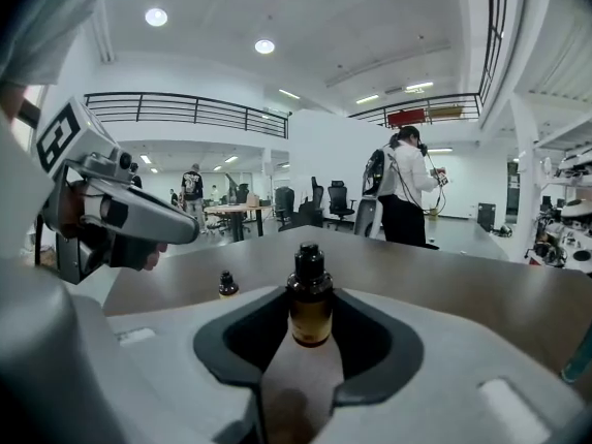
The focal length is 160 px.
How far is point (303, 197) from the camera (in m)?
2.218
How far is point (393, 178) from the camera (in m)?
1.047
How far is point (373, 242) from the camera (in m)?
0.547
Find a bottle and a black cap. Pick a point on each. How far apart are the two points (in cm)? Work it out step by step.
Bottle: pixel (311, 284), depth ≈ 9.4 cm
Black cap: pixel (308, 259), depth ≈ 9.3 cm
Gap in the image plane ≈ 1.7 cm
Depth gap = 9.4 − 9.3 = 0.1 cm
Total distance = √(gap in the image plane² + depth gap²) = √(1.7² + 0.1²) = 1.7 cm
